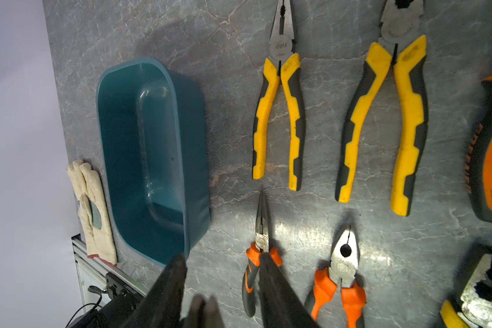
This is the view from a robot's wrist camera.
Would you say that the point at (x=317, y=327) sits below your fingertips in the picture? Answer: yes
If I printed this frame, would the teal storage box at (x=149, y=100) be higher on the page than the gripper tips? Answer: yes
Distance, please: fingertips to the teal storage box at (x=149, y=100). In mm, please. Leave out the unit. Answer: 274
